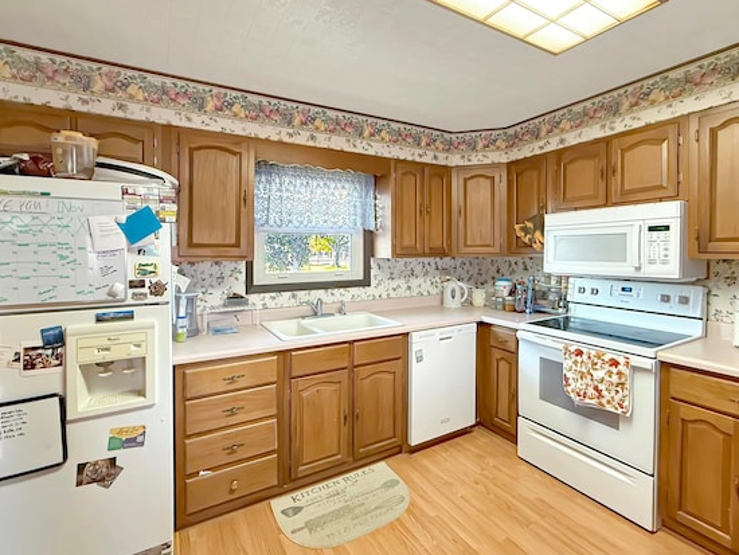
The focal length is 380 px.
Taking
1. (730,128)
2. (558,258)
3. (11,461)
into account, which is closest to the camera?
(11,461)

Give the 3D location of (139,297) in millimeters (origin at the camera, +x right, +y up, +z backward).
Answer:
(-948, -85, -1562)

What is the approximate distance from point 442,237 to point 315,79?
1529mm

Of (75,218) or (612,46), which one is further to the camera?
(612,46)

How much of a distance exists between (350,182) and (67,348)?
212 cm

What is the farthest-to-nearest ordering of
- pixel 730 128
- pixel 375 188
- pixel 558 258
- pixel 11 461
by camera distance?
1. pixel 375 188
2. pixel 558 258
3. pixel 730 128
4. pixel 11 461

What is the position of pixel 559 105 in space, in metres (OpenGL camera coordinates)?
(1.30, 1.17, -2.68)

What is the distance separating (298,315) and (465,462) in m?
1.54

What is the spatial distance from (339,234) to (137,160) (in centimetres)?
145

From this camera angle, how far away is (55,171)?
4.91 ft

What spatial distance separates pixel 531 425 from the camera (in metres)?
2.50

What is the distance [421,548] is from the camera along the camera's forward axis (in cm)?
178

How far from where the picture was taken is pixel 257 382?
2.04 meters

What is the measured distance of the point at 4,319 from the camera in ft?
4.37

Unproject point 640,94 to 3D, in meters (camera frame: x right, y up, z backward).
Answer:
(1.62, 1.09, -2.35)

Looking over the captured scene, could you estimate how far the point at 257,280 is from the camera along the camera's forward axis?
2.70 metres

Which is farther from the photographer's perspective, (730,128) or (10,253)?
(730,128)

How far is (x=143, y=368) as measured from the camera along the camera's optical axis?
1.60m

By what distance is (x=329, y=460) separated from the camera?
230cm

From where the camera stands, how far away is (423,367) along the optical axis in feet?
8.61

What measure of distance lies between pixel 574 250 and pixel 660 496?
1413 millimetres

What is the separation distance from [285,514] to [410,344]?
1228 mm
